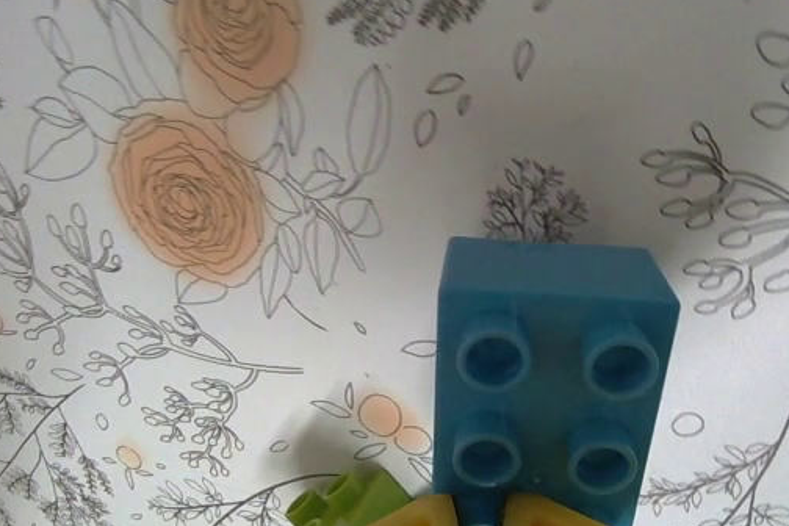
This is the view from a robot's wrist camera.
<question>open gripper how much for the blue brick @ (554, 332)?</question>
<answer>31 mm</answer>
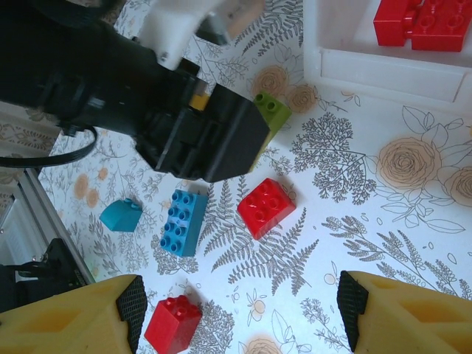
<question>open gripper how much for the long red lego @ (266, 206)?</question>
<answer>43 mm</answer>
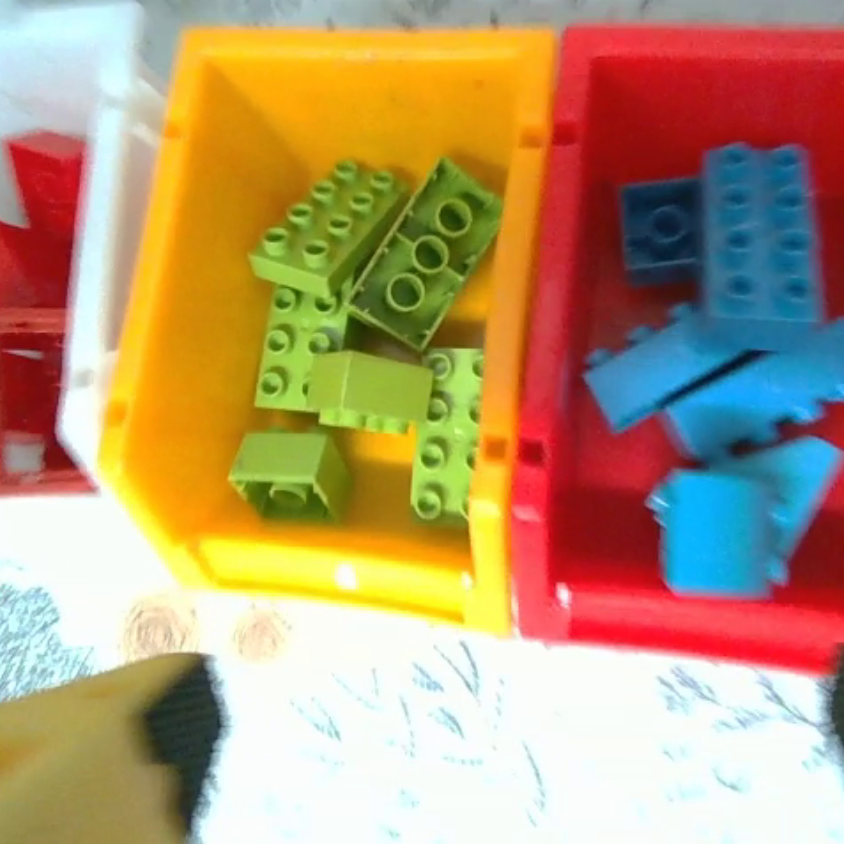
<question>open gripper how much for the small green brick @ (418, 269)?</question>
<answer>31 mm</answer>
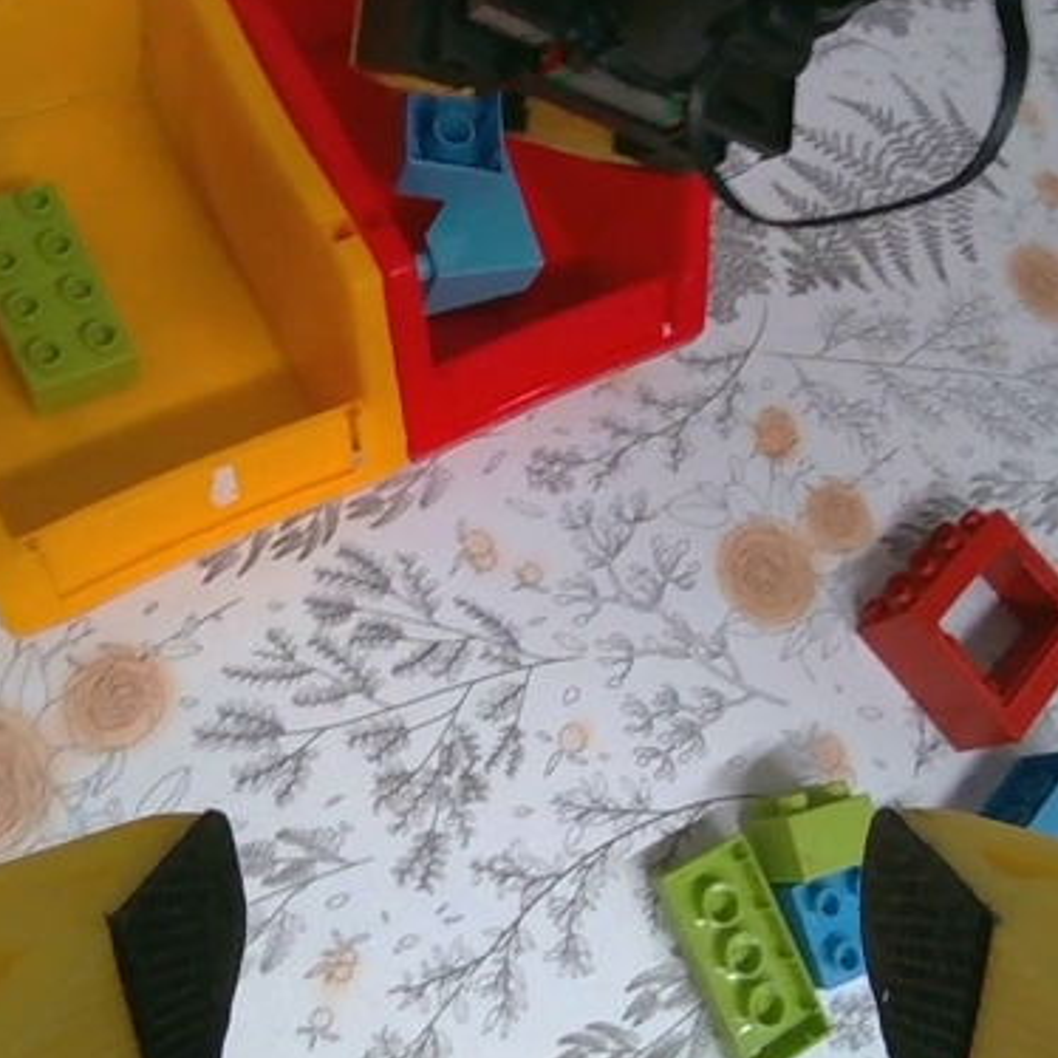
<question>open gripper how much for the red lego @ (983, 711)?</question>
<answer>69 mm</answer>
